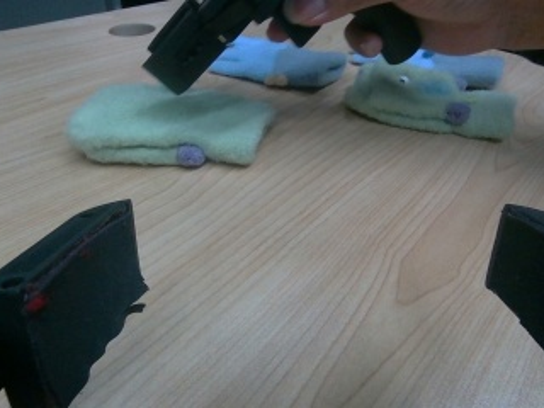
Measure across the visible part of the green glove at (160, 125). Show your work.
Real size ≈ 10.9 cm
Endpoints: (71, 120), (266, 131)
Apparent size = √((266 − 71)² + (131 − 120)²) = 195 px
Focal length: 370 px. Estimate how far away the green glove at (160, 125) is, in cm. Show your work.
Distance from the camera = focal length × real size / apparent size = 370 × 10.9 / 195 = 20.7 cm
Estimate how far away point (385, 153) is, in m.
0.233
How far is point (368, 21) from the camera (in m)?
0.213
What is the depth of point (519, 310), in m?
0.083
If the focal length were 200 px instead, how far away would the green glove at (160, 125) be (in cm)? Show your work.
Distance from the camera = focal length × real size / apparent size = 200 × 10.9 / 195 = 11.2 cm
